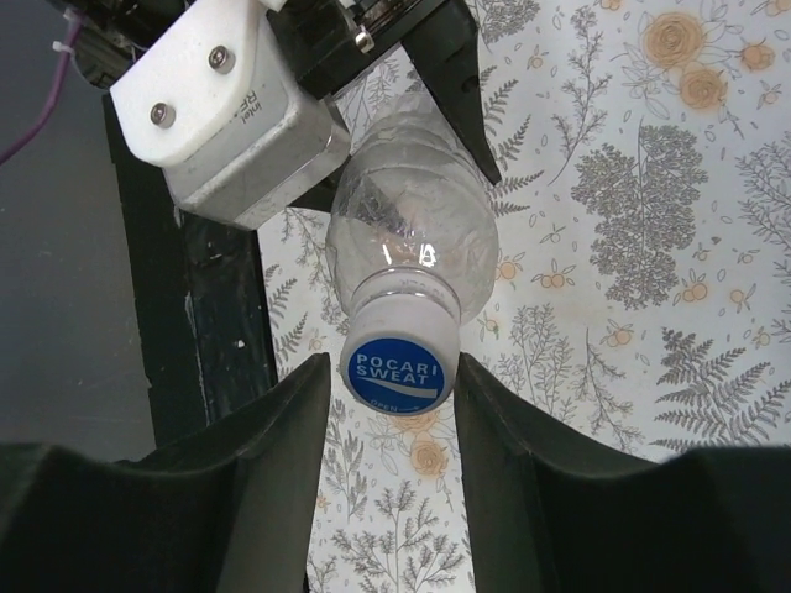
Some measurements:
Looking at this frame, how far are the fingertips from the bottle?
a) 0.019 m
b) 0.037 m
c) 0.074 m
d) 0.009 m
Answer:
b
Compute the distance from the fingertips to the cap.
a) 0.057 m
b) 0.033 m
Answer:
b
